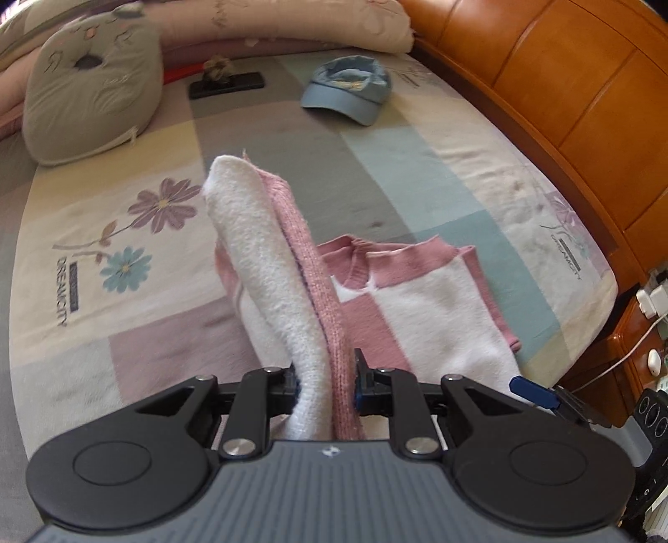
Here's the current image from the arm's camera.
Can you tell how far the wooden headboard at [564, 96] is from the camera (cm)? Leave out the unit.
48.1
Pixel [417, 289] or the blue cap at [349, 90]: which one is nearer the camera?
pixel [417, 289]
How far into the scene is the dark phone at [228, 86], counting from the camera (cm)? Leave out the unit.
52.2
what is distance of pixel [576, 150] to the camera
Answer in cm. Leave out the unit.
51.0
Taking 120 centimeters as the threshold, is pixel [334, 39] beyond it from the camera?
no
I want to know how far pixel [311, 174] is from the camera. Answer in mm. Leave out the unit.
443
